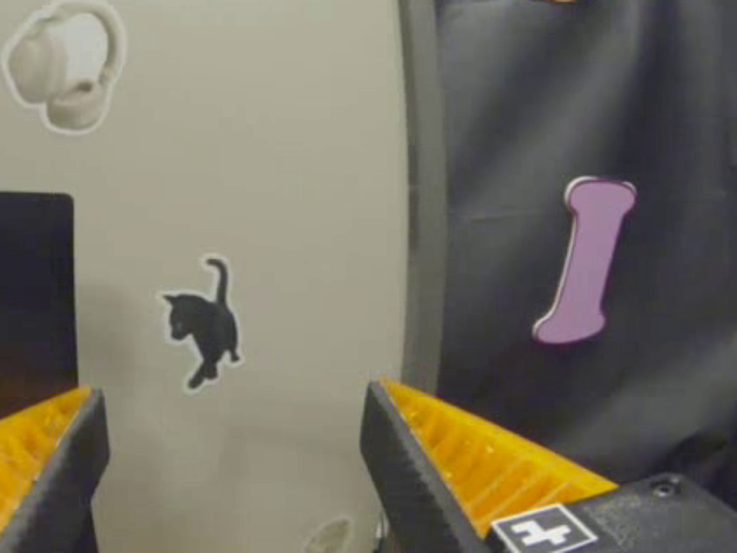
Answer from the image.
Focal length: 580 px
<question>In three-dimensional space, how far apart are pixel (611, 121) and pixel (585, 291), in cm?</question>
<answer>Close to 32.8cm.</answer>
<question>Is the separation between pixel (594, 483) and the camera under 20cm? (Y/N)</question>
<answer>Y</answer>
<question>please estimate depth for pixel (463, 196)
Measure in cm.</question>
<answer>I'd estimate 89.2cm.</answer>
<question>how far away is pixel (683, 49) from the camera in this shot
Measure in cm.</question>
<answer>Roughly 85.4cm from the viewpoint.</answer>
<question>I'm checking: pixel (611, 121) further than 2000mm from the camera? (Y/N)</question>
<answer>N</answer>
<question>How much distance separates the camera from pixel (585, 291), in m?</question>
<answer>It's roughly 0.945m from the lens.</answer>
